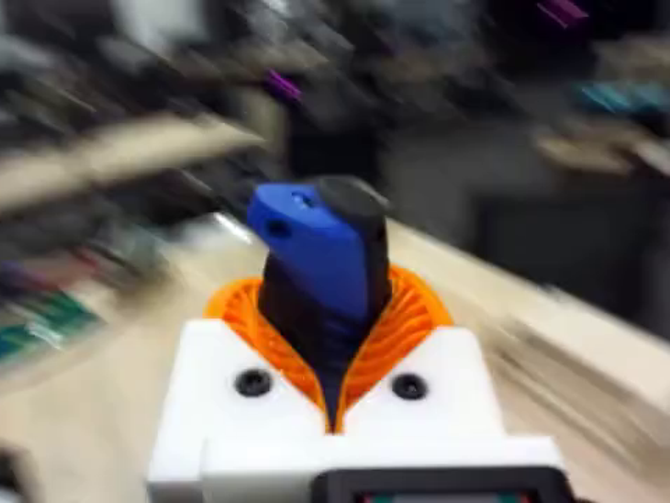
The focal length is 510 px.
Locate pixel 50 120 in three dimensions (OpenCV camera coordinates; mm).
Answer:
(-2104, -968, 3700)

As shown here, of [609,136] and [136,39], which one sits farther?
[136,39]

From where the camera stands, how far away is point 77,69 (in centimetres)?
434.6

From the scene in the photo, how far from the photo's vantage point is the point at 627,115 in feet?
10.374

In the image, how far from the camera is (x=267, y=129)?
15.272 feet

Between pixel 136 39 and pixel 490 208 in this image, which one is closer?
pixel 490 208

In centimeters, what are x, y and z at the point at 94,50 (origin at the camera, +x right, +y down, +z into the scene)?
(-211.6, -176.3, 439.3)

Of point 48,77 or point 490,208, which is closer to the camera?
point 490,208

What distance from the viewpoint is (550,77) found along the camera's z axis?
5.499 meters

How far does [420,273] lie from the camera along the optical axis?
0.803 metres

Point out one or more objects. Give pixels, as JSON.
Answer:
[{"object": "blue screwdriver", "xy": [317, 259]}]

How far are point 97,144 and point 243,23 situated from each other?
274.5 cm

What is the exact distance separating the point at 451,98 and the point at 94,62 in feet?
10.972

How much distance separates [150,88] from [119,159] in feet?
9.054

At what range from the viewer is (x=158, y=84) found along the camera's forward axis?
4.890m

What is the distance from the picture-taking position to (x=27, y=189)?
7.047ft

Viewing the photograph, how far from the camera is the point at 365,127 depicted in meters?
2.192

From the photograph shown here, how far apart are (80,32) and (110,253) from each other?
14.005 feet
